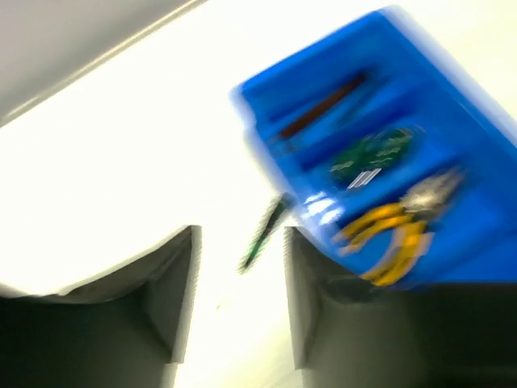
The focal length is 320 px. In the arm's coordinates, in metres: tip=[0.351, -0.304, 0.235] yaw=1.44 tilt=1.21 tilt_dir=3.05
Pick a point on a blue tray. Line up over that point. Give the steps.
Blue tray: pixel (462, 125)
Where the gripper would land: (269, 274)
Offset right in the image ≈ 0.211 m
Offset up in the image ≈ 0.147 m
Image right, in the arm's axes = (cos(yaw), sin(yaw)) = (cos(1.44), sin(1.44)) = (0.130, 0.991)
Image up, in the arm's axes = (-sin(yaw), cos(yaw)) = (-0.991, 0.130)
Move = offset right × image right + offset up × image up = 0.211 × (0.130, 0.991) + 0.147 × (-0.991, 0.130) = (-0.118, 0.228) m
New position = tip + move = (0.351, -0.304) + (-0.118, 0.228) = (0.233, -0.076) m
Length of the move = √((-0.118)² + 0.228²) = 0.257 m
Lined up before the move (within 0.02 m)? 0.257 ≥ 0.02, so no
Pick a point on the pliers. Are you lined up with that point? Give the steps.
Pliers: pixel (424, 201)
Where the gripper would land: (269, 274)
Offset right in the image ≈ 0.169 m
Offset up in the image ≈ 0.072 m
Image right, in the arm's axes = (cos(yaw), sin(yaw)) = (cos(1.44), sin(1.44)) = (0.130, 0.991)
Image up, in the arm's axes = (-sin(yaw), cos(yaw)) = (-0.991, 0.130)
Move = offset right × image right + offset up × image up = 0.169 × (0.130, 0.991) + 0.072 × (-0.991, 0.130) = (-0.049, 0.177) m
New position = tip + move = (0.351, -0.304) + (-0.049, 0.177) = (0.302, -0.127) m
Length of the move = √((-0.049)² + 0.177²) = 0.184 m
Lined up (within 0.02 m)? 0.184 ≥ 0.02, so no
